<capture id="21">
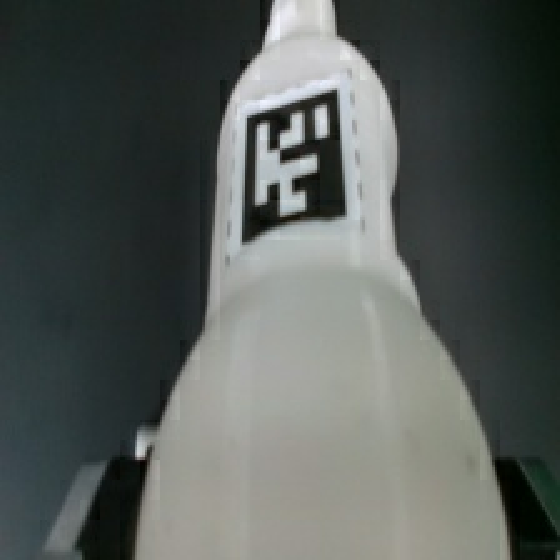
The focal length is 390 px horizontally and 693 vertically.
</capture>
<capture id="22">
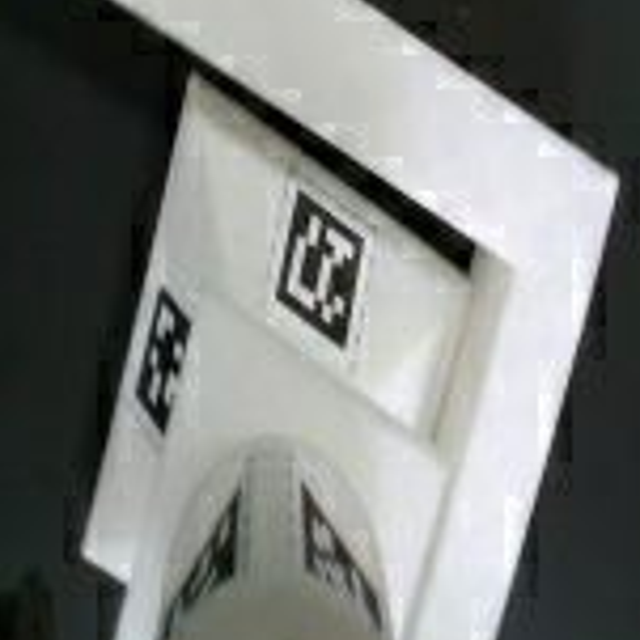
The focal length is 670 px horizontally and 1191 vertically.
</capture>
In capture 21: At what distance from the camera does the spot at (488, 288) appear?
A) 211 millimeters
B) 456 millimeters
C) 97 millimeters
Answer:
A)
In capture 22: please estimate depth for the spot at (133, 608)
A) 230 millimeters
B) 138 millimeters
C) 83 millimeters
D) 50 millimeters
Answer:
B)
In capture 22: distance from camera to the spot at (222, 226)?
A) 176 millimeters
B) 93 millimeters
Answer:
A)
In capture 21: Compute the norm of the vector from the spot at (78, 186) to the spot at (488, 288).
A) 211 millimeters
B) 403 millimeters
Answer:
A)
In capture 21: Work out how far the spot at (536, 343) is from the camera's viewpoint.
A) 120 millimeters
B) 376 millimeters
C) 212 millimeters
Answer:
C)
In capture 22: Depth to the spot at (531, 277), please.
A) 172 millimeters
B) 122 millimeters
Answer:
A)
